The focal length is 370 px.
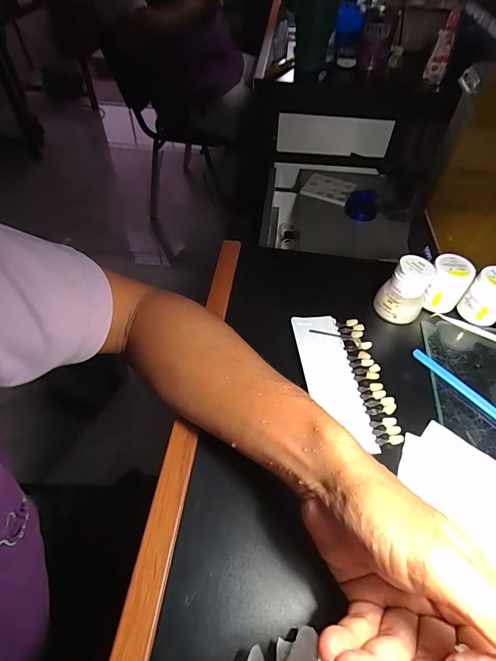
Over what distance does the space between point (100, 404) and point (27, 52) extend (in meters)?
2.025

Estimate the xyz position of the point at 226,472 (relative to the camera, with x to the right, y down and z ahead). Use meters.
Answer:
(-0.018, 0.118, 0.306)

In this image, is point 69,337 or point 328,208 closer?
point 69,337

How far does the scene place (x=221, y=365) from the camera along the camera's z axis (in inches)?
10.97

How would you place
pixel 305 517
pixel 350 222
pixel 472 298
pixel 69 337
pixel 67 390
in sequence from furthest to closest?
pixel 67 390, pixel 350 222, pixel 472 298, pixel 69 337, pixel 305 517

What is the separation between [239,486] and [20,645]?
26.0 centimetres

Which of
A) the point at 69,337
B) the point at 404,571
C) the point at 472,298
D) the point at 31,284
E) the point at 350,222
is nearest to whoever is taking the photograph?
the point at 404,571

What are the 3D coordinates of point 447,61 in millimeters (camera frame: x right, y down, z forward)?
(427, -575, 785)

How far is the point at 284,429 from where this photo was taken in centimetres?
24.3

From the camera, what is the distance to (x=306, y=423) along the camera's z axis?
0.777 ft

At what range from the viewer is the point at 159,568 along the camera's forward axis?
0.854 feet

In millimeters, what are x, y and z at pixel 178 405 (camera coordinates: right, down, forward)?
(-56, 61, 299)

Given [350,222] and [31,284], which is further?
[350,222]

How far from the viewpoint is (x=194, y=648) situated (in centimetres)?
23.7

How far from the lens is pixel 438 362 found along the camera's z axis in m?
0.374

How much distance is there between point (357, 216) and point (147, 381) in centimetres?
71.7

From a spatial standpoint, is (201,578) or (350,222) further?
(350,222)

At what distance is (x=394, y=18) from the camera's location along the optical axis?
2.451 feet

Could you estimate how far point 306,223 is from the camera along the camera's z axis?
971mm

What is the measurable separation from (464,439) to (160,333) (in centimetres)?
28.1

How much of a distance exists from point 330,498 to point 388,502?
0.109 ft

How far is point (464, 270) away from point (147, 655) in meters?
0.422

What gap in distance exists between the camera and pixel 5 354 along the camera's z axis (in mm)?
256
